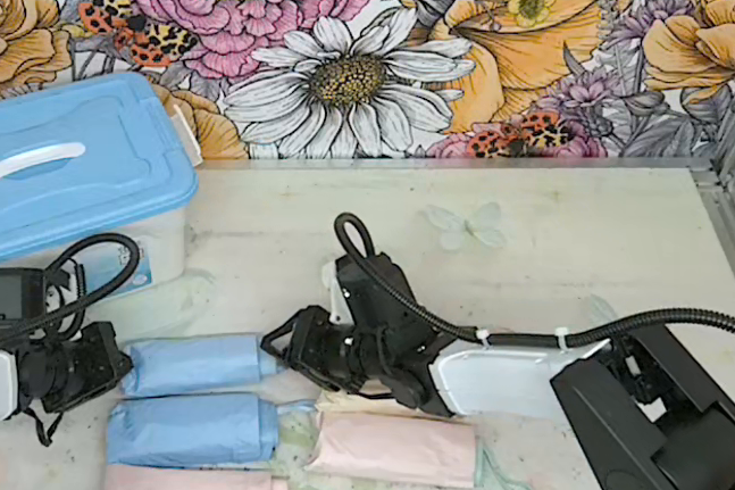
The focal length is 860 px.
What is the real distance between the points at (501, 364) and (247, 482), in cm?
33.9
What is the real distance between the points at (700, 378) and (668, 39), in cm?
68.2
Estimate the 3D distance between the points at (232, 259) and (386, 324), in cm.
36.5
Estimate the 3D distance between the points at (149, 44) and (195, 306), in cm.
35.0
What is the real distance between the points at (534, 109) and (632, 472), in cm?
75.4
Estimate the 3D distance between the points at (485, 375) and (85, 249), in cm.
44.0
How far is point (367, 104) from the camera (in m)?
1.213
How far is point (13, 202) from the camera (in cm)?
95.5
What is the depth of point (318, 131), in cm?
124.5
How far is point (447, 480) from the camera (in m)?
0.910
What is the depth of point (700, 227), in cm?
117.6
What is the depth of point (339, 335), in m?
0.896
